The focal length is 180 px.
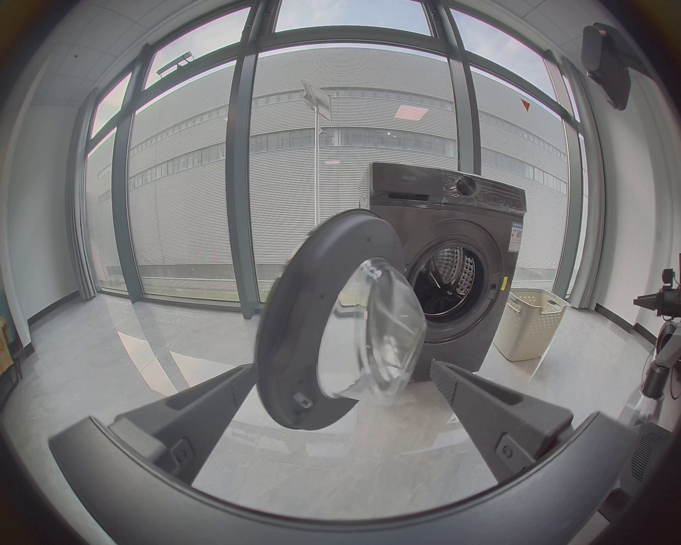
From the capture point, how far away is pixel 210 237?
45.86 inches

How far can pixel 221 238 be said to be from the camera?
1165mm

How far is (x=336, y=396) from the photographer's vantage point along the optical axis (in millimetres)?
289

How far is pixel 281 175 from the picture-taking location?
104.7cm

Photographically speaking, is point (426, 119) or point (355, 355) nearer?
point (355, 355)

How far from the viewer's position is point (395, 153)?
0.99 metres

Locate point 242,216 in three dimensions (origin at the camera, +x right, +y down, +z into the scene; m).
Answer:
(-0.602, -0.349, 1.046)

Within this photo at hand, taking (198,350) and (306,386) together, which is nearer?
(306,386)

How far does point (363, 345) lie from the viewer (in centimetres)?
24.4

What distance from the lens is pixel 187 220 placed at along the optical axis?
44.32 inches

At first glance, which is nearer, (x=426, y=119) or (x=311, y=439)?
(x=311, y=439)

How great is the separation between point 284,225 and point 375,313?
1026 mm

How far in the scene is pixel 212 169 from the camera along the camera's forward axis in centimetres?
101.8

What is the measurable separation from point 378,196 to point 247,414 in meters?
0.87

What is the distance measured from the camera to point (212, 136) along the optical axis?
0.94 meters

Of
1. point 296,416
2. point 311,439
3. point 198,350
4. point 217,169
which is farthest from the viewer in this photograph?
point 217,169

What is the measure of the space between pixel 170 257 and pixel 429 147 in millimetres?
2113

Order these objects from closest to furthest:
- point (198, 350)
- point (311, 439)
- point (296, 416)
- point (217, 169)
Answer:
point (296, 416)
point (311, 439)
point (198, 350)
point (217, 169)

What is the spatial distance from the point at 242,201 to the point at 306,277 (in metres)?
1.09

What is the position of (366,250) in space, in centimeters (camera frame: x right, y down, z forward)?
(4.4, -3.5, 29.1)

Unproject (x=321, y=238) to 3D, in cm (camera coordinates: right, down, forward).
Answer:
(-2.2, -4.2, 22.1)

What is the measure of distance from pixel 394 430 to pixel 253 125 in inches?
68.47

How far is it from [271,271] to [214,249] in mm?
474
